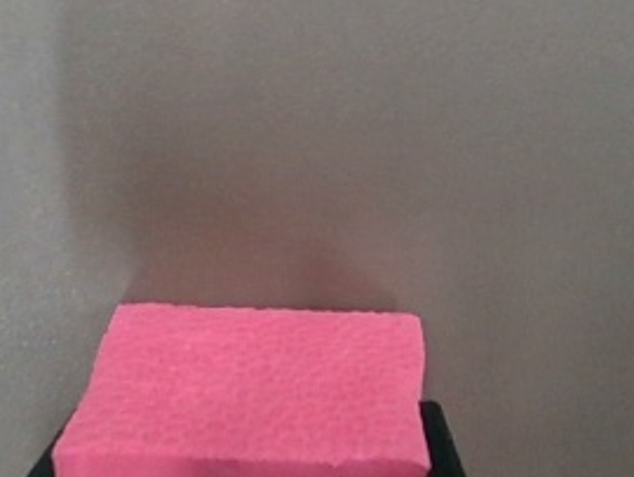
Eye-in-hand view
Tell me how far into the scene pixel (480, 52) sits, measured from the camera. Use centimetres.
17.3 centimetres
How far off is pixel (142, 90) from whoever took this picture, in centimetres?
17.2 centimetres
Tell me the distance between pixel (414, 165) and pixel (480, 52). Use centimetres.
2.6 centimetres
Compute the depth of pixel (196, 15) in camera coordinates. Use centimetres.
16.8 centimetres
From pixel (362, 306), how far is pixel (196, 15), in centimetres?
6.8 centimetres
